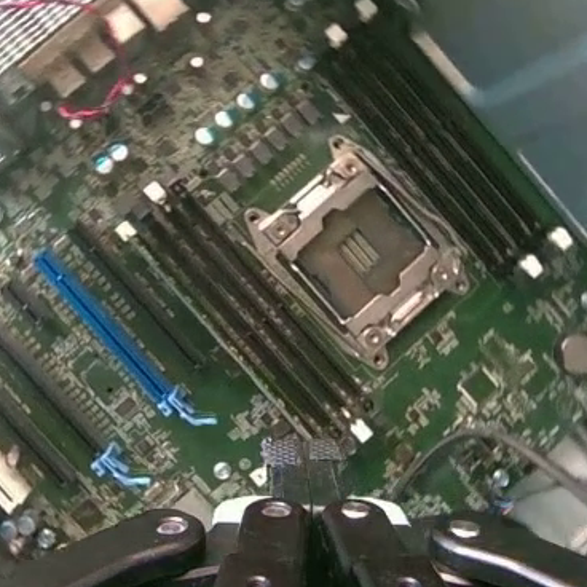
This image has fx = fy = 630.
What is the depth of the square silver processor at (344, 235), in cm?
31.5
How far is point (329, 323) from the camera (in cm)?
30.8
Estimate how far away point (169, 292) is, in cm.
30.8
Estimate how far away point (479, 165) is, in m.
0.320
